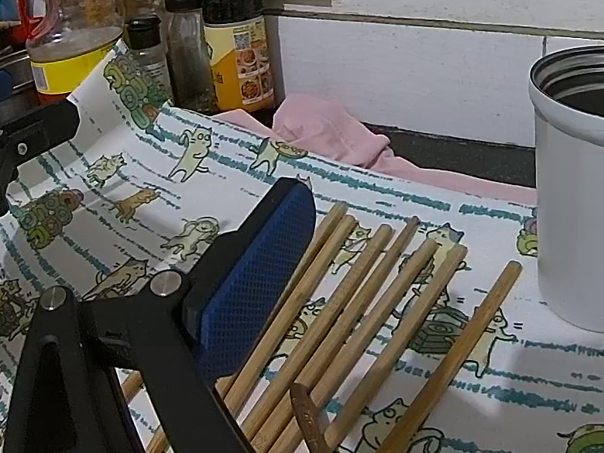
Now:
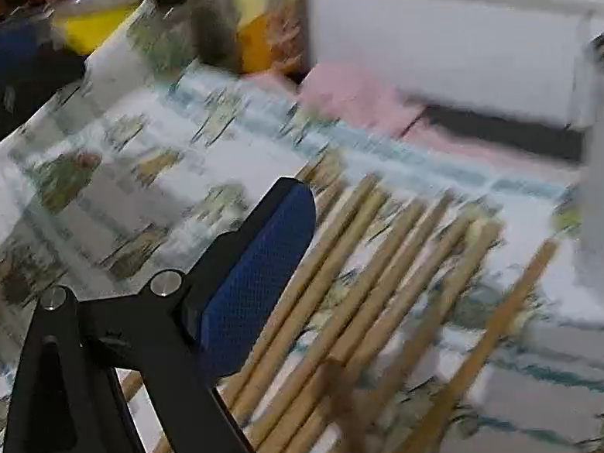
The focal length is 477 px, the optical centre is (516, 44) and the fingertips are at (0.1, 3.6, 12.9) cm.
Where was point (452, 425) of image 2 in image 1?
[416, 446]
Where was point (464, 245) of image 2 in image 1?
[430, 269]
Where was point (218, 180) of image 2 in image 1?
[194, 214]
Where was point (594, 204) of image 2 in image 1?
[548, 227]
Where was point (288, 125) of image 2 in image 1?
[259, 159]
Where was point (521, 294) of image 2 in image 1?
[486, 316]
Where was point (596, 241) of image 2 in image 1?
[553, 263]
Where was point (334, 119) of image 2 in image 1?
[303, 152]
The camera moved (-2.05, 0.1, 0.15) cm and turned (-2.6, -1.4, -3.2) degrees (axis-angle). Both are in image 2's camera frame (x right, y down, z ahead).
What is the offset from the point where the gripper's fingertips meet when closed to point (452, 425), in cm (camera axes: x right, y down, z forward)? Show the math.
In image 1: (416, 446)
Lens distortion: too large to triangulate
Depth: about 14.8 cm
Right of the camera: about -2.6 cm
Down from the camera: about 15.6 cm
From the fingertips = (right, down, depth) - fingertips = (-2.6, 15.6, 14.8) - (0.1, 3.6, 12.9) = (-2.7, 12.0, 1.9) cm
If I closed now, would that point be between the fingertips? no
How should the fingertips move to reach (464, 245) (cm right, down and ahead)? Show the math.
In image 1: (430, 269)
Lens distortion: too large to triangulate
Depth: about 25.4 cm
Right of the camera: about -3.0 cm
Down from the camera: about 11.4 cm
From the fingertips = (right, down, depth) - fingertips = (-3.0, 11.4, 25.4) - (0.1, 3.6, 12.9) = (-3.1, 7.8, 12.5) cm
If I closed now, would that point be between the fingertips? no
